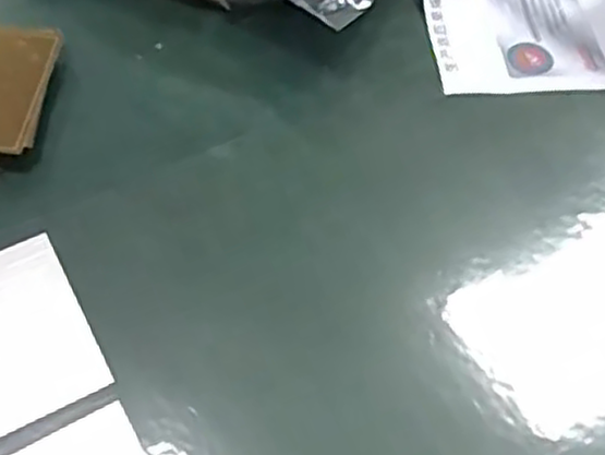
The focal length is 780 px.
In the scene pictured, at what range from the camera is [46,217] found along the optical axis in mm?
350

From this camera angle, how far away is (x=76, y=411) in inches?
11.91

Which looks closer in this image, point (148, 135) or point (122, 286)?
point (122, 286)

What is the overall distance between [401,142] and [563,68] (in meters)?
0.103

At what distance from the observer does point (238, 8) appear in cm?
42.6

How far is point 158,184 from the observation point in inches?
14.32

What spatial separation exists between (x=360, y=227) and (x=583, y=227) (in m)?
0.095

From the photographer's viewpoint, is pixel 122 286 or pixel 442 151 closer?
pixel 122 286

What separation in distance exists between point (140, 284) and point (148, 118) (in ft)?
0.294

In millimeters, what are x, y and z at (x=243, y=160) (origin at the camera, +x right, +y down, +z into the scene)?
(-28, -32, 372)

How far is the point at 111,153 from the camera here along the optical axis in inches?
14.72

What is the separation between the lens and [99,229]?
1.152 ft

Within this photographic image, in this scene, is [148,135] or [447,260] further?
[148,135]

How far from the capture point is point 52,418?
301 mm

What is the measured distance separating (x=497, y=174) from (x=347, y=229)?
7.7 cm

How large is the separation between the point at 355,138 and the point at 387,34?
76 millimetres

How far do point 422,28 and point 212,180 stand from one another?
150 millimetres

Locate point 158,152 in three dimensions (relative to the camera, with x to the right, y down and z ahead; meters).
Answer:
(-0.070, -0.037, 0.375)

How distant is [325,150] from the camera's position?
0.377 m

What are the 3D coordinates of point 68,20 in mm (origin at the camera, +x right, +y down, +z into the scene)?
(-130, -115, 421)

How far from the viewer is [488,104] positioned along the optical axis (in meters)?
0.404
